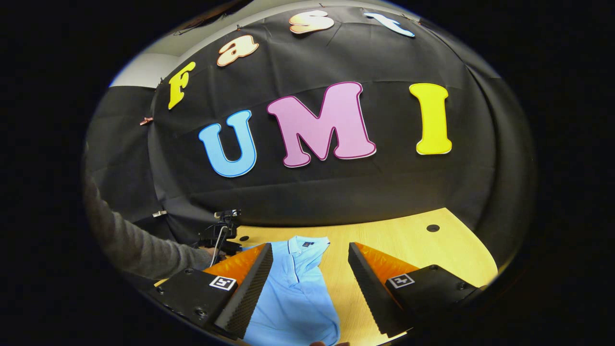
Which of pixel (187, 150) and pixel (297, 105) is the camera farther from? pixel (187, 150)
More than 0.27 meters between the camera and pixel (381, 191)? yes
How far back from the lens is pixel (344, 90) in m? 0.409 meters
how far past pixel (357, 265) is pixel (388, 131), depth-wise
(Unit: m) 0.322 meters
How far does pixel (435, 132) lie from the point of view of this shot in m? 0.377 meters
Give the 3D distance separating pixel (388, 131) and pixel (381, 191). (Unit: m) 0.244 meters
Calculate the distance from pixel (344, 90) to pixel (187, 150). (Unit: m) 0.776 meters
